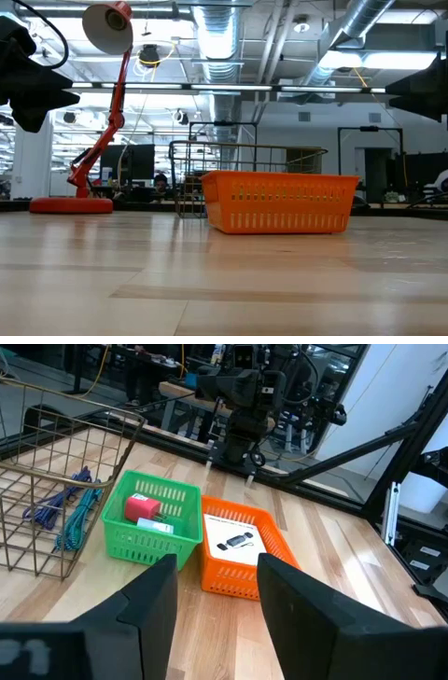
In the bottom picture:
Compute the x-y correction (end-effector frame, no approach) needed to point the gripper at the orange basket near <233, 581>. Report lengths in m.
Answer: right 0.035 meters / down 0.134 meters
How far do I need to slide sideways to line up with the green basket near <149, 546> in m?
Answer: left 0.061 meters
